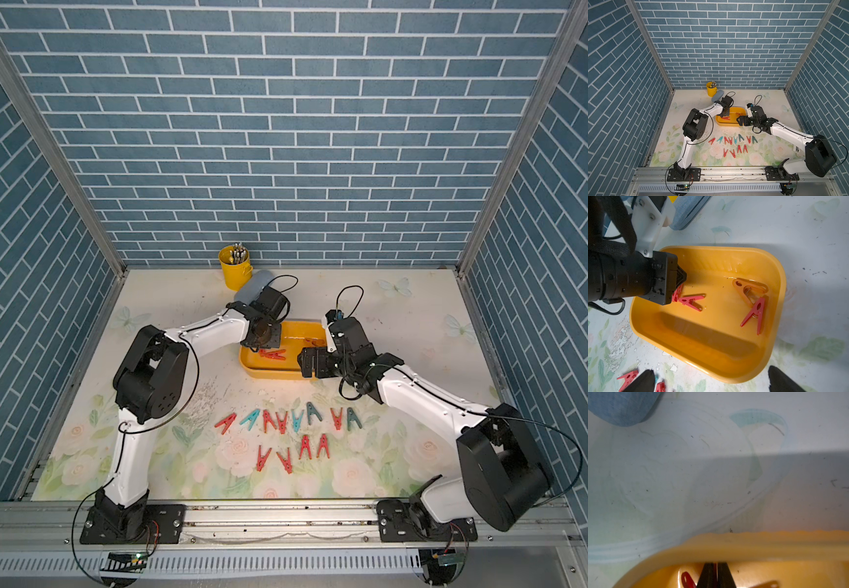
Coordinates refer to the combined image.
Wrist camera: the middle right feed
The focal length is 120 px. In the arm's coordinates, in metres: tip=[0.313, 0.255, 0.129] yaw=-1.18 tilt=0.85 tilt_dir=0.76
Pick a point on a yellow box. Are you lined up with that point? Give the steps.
Yellow box: pixel (720, 345)
Spot straight below the gripper: (735, 359)
Error right in the picture ≈ -0.025 m
Error up in the picture ≈ 0.020 m
Picture right, in the arm's axes = (cos(yaw), sin(yaw)) = (cos(-1.18), sin(-1.18)) = (0.381, -0.925)
Picture up, in the arm's axes = (-sin(yaw), cos(yaw)) = (0.925, 0.381)
Move = error right × picture right + error up × picture up = -0.025 × (0.381, -0.925) + 0.020 × (0.925, 0.381) = (0.009, 0.031) m
Goal = tip + move = (0.313, 0.255) + (0.009, 0.031) = (0.322, 0.286) m
Distance to move = √(0.009² + 0.031²) = 0.032 m
Lined up (within 0.02 m)? 0.032 ≥ 0.02, so no
